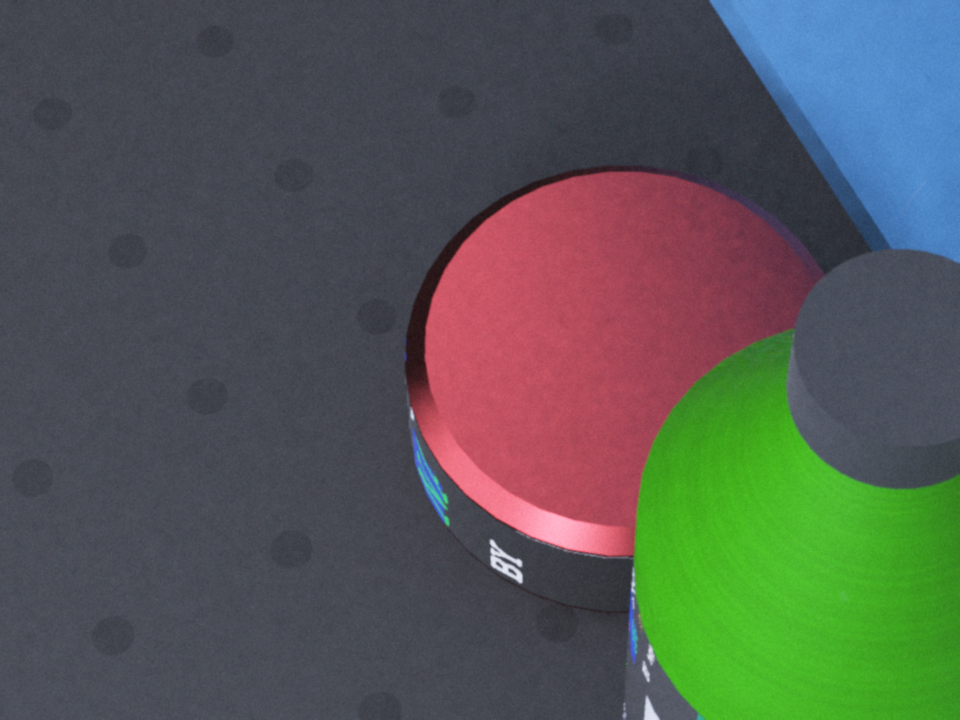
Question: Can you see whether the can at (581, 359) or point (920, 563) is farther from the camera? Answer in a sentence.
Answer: The can at (581, 359) is the farther one.

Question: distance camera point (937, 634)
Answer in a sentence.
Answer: It's 41.9 cm away.

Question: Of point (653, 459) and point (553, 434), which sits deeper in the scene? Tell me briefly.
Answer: Point (553, 434), by depth.

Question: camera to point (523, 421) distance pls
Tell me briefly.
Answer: Roughly 55.6 cm.

